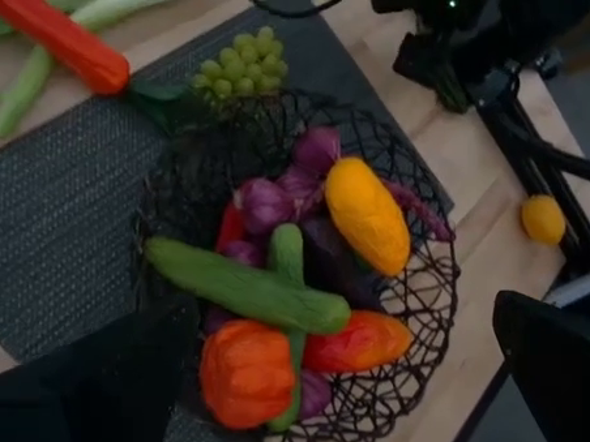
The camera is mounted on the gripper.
depth of the cucumber @ (251, 291) The depth is 31.2cm.
To grasp the orange pepper @ (248, 377), what opening width is needed? Approximately 6.7cm.
Distance between the orange pepper @ (248, 377) and the basket @ (227, 150) please Best guess: 21.7cm.
Find the depth of the basket @ (227, 150). I'd estimate 40.1cm.
How far does the orange pepper @ (248, 377) lie from the point of view of this shot? I'd say 27.9cm.
